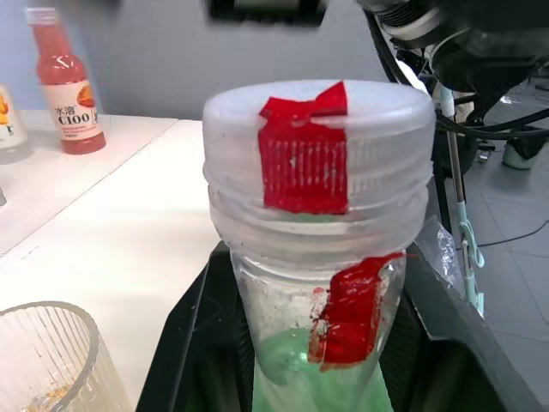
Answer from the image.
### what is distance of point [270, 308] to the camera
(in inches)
2.4 in

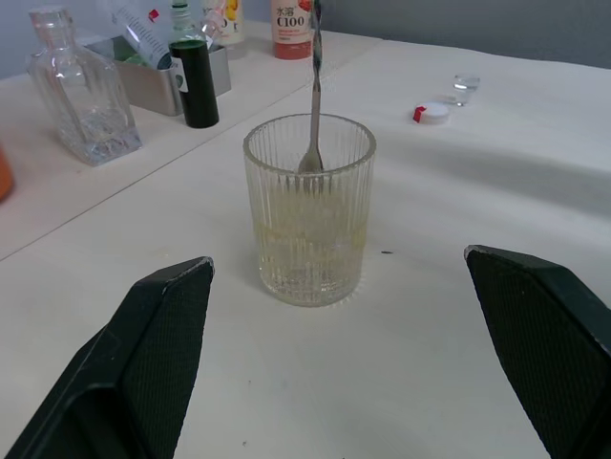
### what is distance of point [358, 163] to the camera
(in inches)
7.1 in

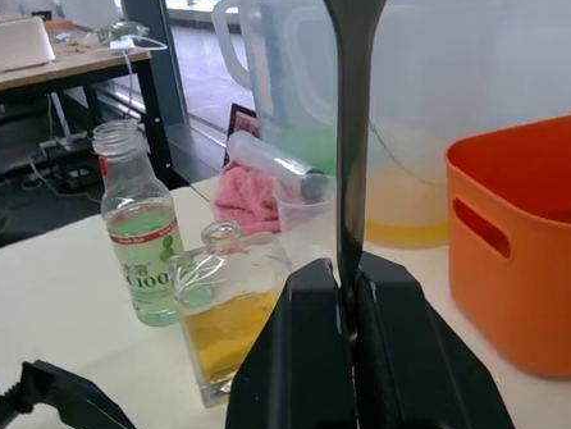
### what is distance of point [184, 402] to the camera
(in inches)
15.8 in

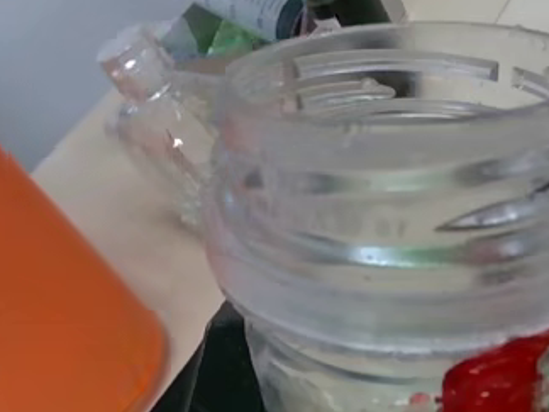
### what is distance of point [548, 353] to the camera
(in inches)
2.2 in

